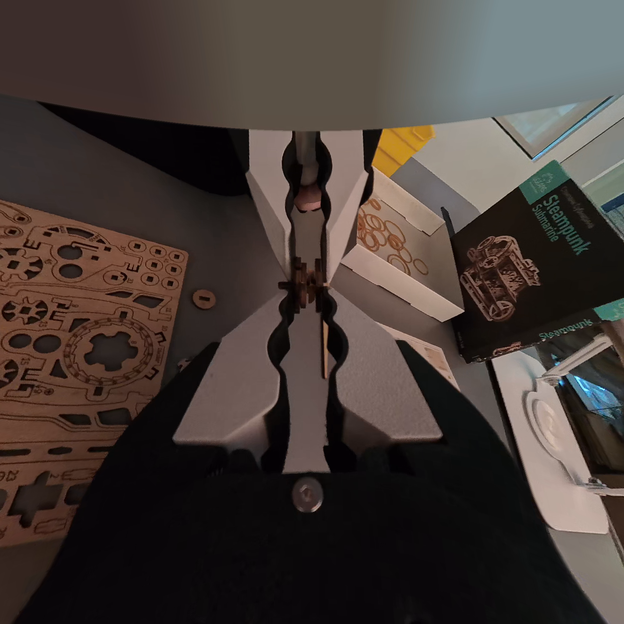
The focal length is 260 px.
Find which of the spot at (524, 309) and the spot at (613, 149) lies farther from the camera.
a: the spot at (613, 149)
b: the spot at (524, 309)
a
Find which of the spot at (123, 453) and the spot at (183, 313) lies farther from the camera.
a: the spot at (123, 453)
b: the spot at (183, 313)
b
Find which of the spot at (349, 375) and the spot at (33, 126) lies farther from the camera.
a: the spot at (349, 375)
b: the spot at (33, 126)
b
